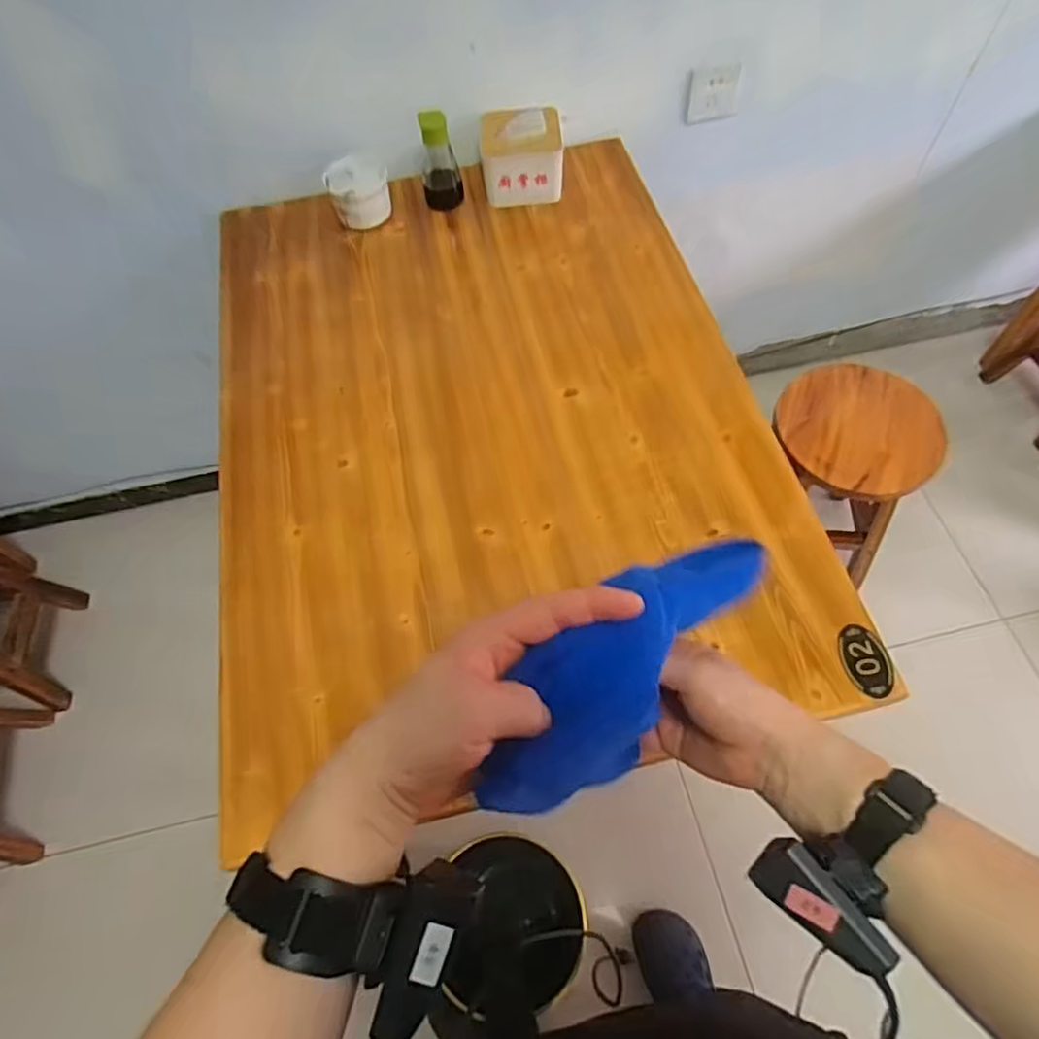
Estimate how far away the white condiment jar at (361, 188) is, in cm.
100.7
